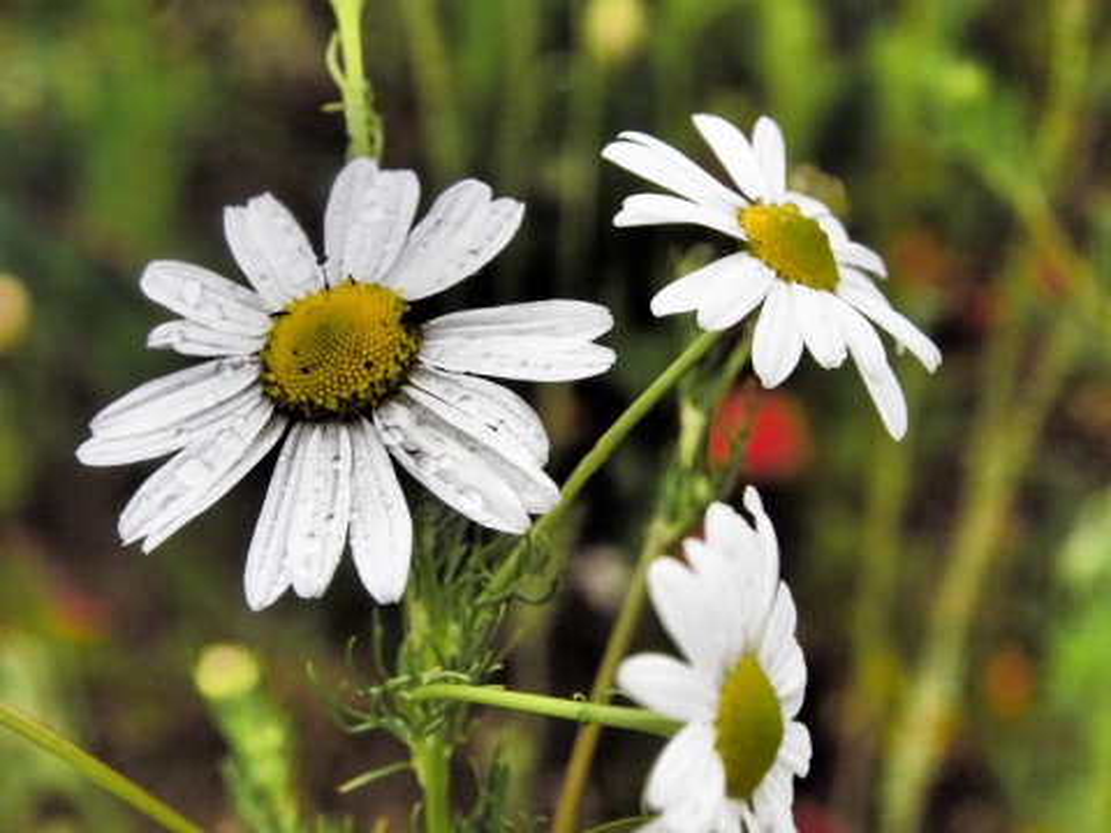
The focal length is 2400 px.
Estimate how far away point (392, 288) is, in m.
0.198
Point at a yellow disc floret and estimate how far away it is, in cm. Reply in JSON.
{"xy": [339, 352], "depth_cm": 19.1}
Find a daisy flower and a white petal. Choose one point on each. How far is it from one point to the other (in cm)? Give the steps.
Daisy flower: at (346, 382), depth ≈ 19.2 cm
White petal: at (519, 341), depth ≈ 18.8 cm
Offset in the image plane ≈ 1.4 cm
Depth offset = 19.2 − 18.8 = 0.4 cm
Total distance = √(offset in the image plane² + depth offset²) = √(1.4² + 0.4²) = 1.5 cm
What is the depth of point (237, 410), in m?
0.191
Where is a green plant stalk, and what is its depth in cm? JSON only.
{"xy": [600, 456], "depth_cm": 18.9}
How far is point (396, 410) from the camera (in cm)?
19.1
